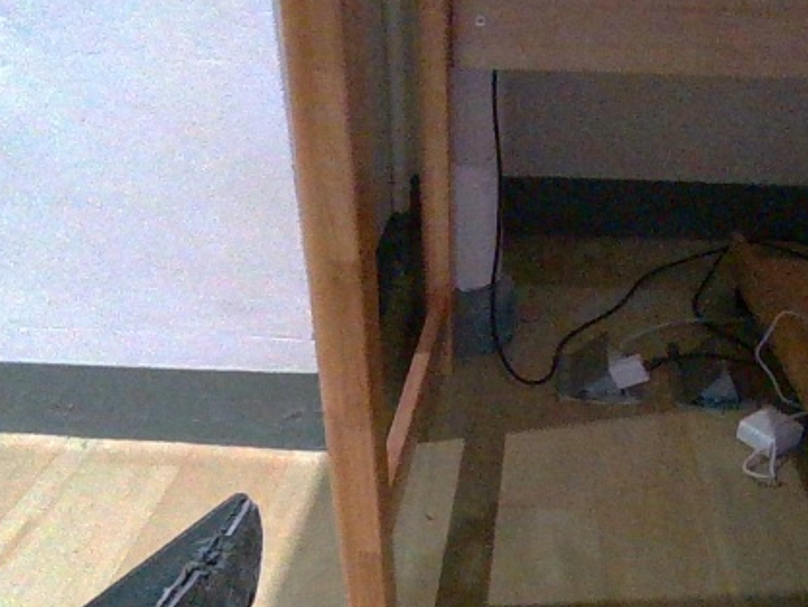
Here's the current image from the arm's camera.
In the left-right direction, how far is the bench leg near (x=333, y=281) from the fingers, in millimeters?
Left: 113 mm.
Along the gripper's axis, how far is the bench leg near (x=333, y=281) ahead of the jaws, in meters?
0.384 m.
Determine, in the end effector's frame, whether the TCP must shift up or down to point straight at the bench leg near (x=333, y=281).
Down.
